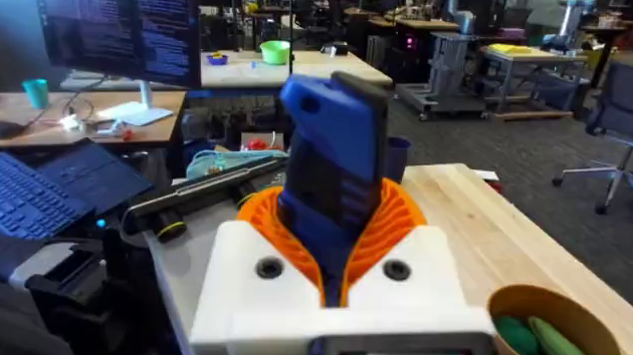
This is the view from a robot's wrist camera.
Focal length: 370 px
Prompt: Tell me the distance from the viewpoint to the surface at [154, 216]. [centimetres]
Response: 43 centimetres

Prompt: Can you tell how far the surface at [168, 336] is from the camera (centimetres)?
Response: 47 centimetres

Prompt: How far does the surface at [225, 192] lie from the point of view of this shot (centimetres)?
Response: 50 centimetres

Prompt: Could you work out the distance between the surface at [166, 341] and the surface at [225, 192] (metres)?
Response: 0.20 metres

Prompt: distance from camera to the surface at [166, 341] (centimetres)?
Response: 47 centimetres

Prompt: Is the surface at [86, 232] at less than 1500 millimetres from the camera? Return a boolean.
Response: true

